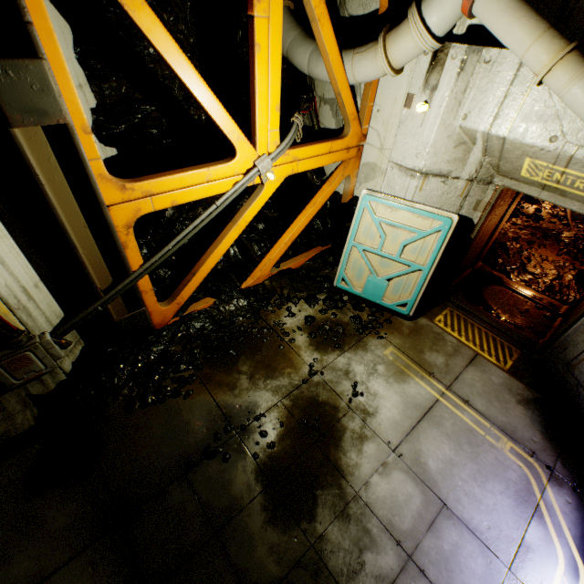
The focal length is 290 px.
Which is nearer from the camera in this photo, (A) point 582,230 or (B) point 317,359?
(B) point 317,359

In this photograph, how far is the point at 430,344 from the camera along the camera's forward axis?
531cm

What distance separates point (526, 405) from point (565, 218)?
7.68 metres

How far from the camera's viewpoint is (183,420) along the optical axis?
4055 mm

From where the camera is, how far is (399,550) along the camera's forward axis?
320 cm

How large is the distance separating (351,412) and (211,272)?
11.5 ft

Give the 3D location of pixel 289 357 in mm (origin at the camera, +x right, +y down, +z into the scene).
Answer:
(-38, 1098, 4914)

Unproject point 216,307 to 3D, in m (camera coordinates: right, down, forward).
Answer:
(-1.40, 0.30, 5.43)

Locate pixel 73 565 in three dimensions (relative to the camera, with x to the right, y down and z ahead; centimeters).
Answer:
(-221, 276, 295)

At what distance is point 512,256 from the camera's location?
7203 mm

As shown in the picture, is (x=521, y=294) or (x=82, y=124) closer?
(x=82, y=124)

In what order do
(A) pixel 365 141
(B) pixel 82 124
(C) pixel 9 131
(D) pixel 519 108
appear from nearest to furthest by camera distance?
1. (C) pixel 9 131
2. (B) pixel 82 124
3. (D) pixel 519 108
4. (A) pixel 365 141

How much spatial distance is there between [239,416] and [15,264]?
3.25 meters

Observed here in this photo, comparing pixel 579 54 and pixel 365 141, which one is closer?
pixel 579 54

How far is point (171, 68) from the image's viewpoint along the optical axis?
3.09 metres

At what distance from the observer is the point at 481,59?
3662mm

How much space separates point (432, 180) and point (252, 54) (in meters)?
3.18

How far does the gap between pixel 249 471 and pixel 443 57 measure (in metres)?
6.01

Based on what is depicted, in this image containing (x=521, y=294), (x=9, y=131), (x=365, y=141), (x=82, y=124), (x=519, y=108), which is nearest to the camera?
(x=9, y=131)

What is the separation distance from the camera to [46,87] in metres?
2.48

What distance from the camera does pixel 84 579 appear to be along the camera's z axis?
2881 millimetres

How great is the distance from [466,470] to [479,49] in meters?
5.34

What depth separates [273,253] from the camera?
5.82 meters
